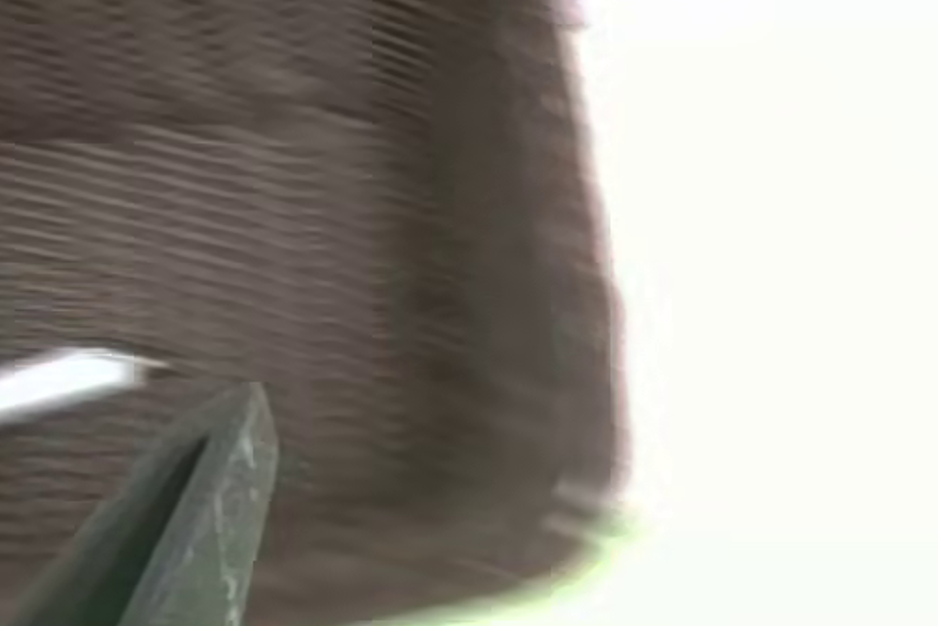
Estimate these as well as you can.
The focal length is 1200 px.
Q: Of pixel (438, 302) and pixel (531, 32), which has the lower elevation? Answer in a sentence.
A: Of pixel (438, 302) and pixel (531, 32), pixel (438, 302) is lower.
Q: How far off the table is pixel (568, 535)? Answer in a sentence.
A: Pixel (568, 535) is 0.096 metres above the table.
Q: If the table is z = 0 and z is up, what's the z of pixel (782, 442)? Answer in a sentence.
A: Measured up from the table, pixel (782, 442) is at 0.000 metres.
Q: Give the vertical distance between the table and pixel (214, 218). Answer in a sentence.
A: Pixel (214, 218) is 0.016 metres above the table.
